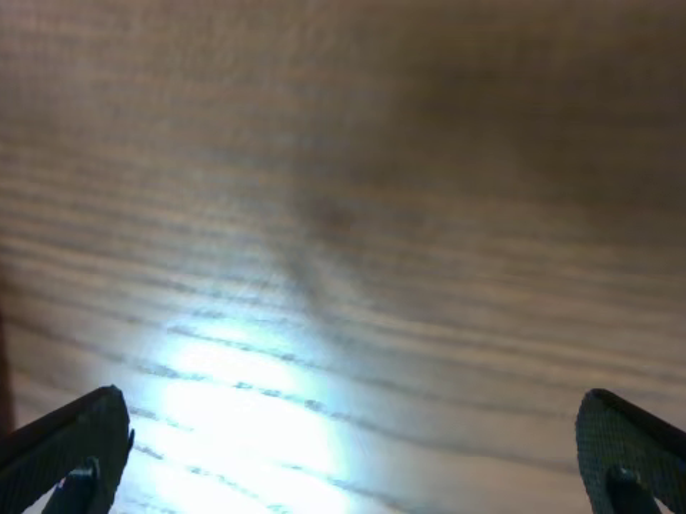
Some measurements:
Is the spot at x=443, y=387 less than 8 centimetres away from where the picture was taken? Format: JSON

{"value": false}

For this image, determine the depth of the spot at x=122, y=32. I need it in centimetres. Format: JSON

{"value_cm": 14.9}

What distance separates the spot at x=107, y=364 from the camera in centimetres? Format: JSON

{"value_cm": 16.8}

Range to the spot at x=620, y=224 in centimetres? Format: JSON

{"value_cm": 13.5}

